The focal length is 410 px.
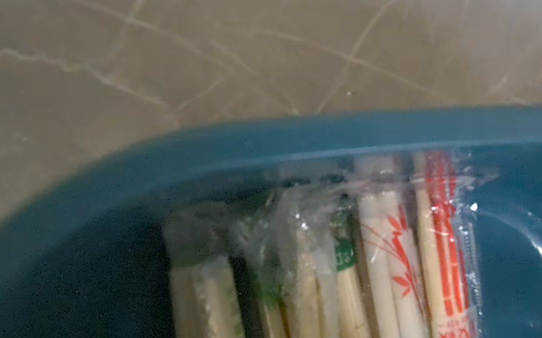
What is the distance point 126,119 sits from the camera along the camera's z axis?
0.117 metres

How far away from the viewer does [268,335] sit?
0.096m

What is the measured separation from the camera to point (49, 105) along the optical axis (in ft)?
0.381

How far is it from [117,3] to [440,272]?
106mm

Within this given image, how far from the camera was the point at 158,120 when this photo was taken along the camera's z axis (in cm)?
11.7

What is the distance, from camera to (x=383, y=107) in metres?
0.122

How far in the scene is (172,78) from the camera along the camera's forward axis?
4.66 inches

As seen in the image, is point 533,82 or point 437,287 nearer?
point 437,287

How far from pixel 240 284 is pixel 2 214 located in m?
0.061

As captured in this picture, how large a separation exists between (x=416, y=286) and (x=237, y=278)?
1.78 inches

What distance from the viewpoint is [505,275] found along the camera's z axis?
0.116m

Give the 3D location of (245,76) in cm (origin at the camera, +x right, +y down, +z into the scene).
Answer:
(-0.6, -2.3, 11.9)

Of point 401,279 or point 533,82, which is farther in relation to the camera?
point 533,82

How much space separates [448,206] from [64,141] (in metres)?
0.100

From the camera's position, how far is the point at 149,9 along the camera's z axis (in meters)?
0.119

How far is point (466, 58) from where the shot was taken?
0.124 meters

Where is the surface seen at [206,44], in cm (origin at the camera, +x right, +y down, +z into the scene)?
(-1.6, -3.1, 11.9)

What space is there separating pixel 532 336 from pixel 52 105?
15.3cm

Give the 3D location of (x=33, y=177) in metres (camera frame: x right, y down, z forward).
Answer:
(-0.058, 0.003, 0.115)

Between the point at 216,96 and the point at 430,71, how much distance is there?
64mm
